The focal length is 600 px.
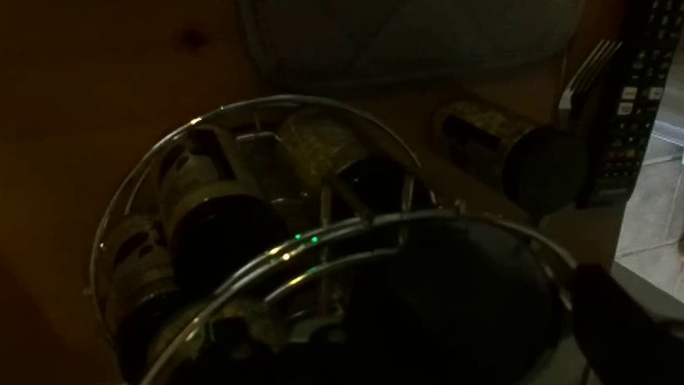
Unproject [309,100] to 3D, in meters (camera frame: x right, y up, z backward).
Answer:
(-0.016, 0.047, -0.307)

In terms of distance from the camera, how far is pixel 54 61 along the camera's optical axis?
27.3cm

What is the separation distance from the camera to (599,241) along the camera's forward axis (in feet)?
1.487

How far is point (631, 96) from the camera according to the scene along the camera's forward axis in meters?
0.376

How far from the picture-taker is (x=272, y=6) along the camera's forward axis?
0.957 ft

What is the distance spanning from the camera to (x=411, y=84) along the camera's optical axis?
1.109 feet

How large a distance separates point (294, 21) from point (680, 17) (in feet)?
0.797

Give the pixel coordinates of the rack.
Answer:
(270,258)

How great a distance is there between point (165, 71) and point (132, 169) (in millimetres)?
52

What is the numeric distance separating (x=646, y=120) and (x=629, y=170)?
35 mm

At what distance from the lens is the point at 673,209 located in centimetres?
172.1

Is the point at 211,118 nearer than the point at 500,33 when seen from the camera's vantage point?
Yes

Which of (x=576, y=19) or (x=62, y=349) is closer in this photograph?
(x=62, y=349)

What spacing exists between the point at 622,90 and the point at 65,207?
1.080 feet

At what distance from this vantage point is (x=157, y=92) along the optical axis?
0.293 m

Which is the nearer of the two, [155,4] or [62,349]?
[155,4]

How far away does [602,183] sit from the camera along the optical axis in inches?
15.83

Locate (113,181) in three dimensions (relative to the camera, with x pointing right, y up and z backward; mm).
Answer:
(-113, 5, -301)

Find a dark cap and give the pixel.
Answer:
(476,298)
